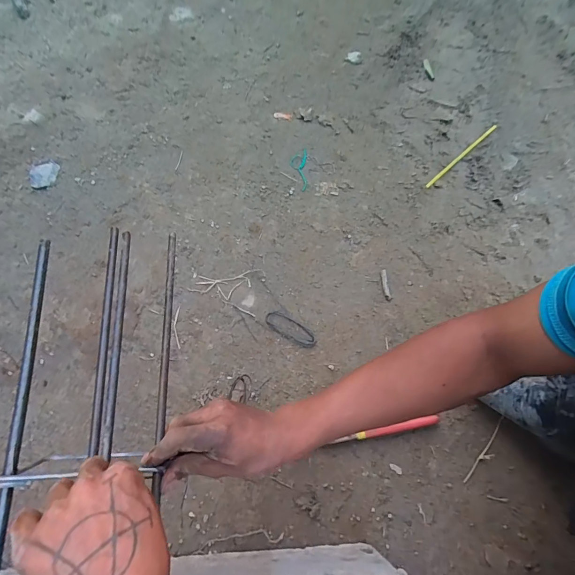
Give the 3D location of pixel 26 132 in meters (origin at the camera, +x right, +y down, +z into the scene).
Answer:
(-0.518, -0.306, 0.706)

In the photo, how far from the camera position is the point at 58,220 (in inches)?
24.74

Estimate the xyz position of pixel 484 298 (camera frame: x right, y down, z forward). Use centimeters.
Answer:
(33.3, 1.9, 60.3)

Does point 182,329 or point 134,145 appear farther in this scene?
point 134,145

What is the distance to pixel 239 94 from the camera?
2.589ft

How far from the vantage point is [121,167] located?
688mm

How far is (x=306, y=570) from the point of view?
380 millimetres

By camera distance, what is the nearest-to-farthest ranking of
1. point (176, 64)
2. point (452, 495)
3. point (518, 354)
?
1. point (518, 354)
2. point (452, 495)
3. point (176, 64)

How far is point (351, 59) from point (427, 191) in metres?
0.40

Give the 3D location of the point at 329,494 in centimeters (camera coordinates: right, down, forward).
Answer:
(5.8, 28.7, 49.5)

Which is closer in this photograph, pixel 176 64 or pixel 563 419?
pixel 563 419

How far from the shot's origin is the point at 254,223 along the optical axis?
64.5cm

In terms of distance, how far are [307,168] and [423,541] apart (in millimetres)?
634

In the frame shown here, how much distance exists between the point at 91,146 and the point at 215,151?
0.24 metres

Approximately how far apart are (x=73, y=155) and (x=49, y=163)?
0.146 ft

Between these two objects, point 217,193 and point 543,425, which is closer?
point 543,425

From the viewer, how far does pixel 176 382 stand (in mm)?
537

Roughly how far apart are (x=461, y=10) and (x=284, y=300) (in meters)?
0.87

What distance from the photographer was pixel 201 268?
600 millimetres

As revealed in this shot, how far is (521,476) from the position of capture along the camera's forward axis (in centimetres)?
49.8

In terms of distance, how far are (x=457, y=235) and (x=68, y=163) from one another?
0.75 meters

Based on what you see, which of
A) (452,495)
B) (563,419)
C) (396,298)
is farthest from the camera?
(396,298)

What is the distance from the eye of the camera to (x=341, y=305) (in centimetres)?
59.5
